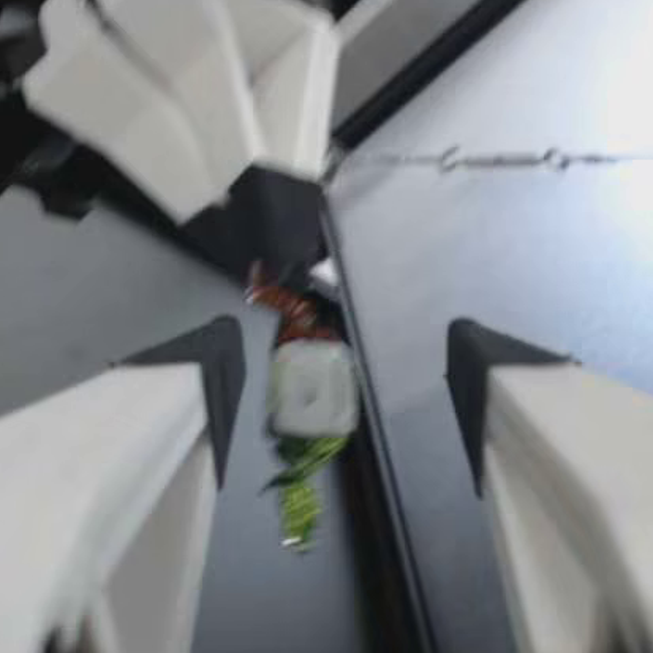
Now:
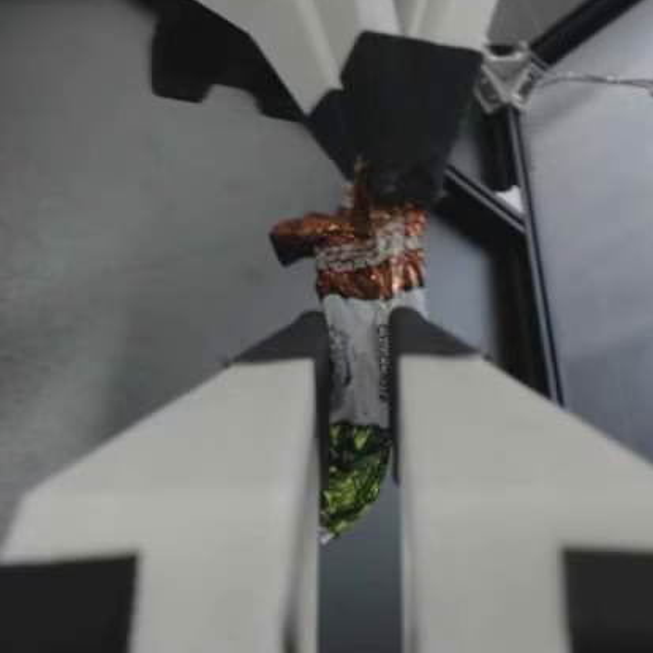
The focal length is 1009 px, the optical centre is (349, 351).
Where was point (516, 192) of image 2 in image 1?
[328, 266]
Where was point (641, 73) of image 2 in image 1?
[430, 151]
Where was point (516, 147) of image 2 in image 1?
[325, 225]
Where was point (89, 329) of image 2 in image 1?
out of view
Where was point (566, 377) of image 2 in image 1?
[389, 427]
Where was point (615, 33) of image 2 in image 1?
[405, 118]
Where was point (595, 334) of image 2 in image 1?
[410, 387]
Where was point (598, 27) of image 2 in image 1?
[390, 113]
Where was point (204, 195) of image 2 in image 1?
[27, 279]
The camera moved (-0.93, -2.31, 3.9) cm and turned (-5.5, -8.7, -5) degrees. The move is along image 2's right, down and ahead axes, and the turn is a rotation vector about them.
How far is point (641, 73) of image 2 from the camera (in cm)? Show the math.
In image 1: (430, 151)
Lens distortion: small
Without the rotation = (430, 151) rotated by (5.5, 8.7, 5) degrees = (614, 57)
Disparity in x = 614 − 641 = -27 px
Pixels from centre = 614 − 349 = 265 px
Depth = (focal length × move right − pixels from centre × move ahead) ÷ disparity = (1009 × (-0.93) − 265 × 3.9) ÷ (-27) = (-938.37 − 1033.5) ÷ (-27) = -1971.87 ÷ (-27) = 73.0 cm
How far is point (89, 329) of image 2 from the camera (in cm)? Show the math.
In image 1: out of view, so can't triangulate
Depth by eye ≈ 42.4 cm
